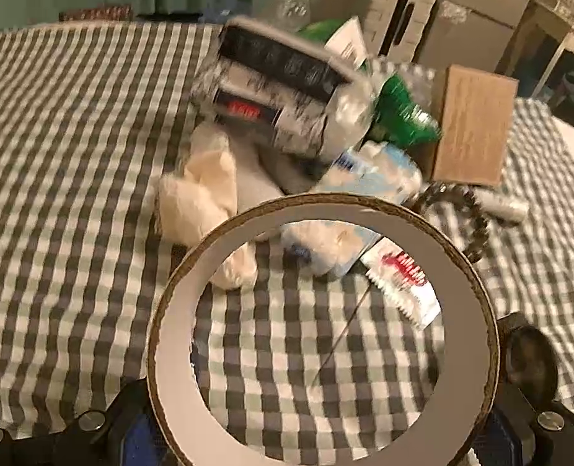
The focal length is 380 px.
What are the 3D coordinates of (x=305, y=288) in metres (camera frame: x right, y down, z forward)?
(0.011, 0.033, 0.226)

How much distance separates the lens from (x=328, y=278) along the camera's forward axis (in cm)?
22.9

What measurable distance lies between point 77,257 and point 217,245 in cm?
17.3

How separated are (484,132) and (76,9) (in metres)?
1.615

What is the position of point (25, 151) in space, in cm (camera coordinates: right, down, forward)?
(-22.0, -6.9, 25.8)

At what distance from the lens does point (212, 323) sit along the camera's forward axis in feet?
0.676

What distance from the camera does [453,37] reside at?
1.379 m

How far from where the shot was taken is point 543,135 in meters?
0.394

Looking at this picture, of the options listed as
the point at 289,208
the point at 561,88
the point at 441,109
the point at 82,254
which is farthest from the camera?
the point at 561,88

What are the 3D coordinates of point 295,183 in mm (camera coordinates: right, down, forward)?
(5, -31, 240)

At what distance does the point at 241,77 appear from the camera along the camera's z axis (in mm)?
229

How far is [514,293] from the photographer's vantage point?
24.5 cm

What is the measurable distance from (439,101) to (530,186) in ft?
0.471

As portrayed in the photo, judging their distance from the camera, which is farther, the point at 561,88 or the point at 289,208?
the point at 561,88

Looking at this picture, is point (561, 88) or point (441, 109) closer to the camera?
point (441, 109)

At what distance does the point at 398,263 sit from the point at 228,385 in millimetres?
134

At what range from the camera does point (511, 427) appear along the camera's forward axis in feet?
0.220

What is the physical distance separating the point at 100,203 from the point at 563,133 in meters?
0.544

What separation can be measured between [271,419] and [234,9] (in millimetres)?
1693

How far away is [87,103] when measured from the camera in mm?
302

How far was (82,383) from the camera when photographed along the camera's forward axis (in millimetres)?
169

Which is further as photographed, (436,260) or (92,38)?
(92,38)

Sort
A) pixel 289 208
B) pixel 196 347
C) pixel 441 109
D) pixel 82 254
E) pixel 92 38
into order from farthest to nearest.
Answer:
pixel 92 38
pixel 441 109
pixel 82 254
pixel 196 347
pixel 289 208
